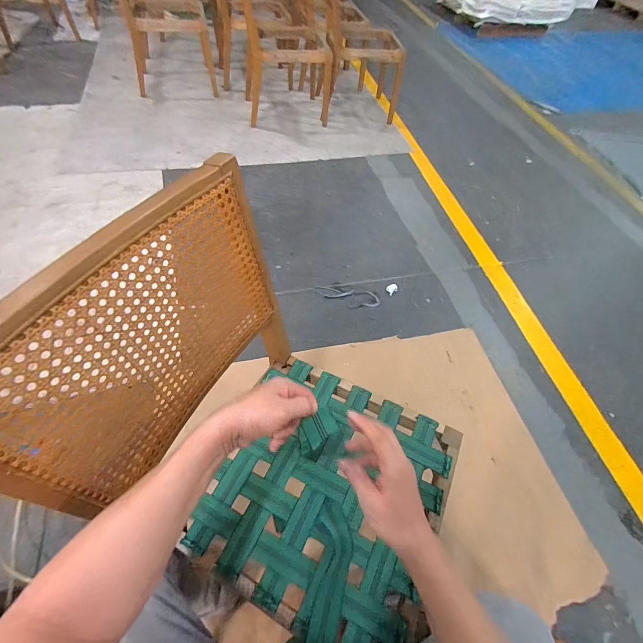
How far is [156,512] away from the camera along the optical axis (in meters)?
0.338

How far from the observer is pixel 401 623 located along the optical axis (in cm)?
54.7

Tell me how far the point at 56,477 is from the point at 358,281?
1309 millimetres

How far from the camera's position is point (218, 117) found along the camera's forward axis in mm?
2399

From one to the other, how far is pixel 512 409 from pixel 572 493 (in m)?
0.320

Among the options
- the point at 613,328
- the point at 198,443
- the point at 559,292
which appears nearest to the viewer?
the point at 198,443

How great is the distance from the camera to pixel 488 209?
2.021m

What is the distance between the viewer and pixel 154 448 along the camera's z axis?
18.97 inches

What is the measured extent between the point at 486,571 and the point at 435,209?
1.664 meters

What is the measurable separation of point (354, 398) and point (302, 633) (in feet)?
1.332

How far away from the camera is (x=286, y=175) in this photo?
196.5 centimetres

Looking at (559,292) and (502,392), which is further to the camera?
(559,292)

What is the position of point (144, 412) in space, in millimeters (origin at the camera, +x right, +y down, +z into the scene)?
(-238, 122, 446)

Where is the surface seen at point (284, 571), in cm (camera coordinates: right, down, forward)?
(-6.3, 42.8, 56.8)

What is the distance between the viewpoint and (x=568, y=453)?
1.172m

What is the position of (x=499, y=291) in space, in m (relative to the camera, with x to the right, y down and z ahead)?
(0.858, -0.144, 1.600)

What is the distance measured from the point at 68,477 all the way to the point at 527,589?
1136mm

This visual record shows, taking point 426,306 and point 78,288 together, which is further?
point 426,306

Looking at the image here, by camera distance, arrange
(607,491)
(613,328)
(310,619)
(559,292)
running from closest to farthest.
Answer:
1. (310,619)
2. (607,491)
3. (613,328)
4. (559,292)

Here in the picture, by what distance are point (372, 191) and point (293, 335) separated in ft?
3.630

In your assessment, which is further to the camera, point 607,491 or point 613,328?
point 613,328

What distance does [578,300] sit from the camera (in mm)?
1635

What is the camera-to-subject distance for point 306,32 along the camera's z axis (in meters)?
2.178
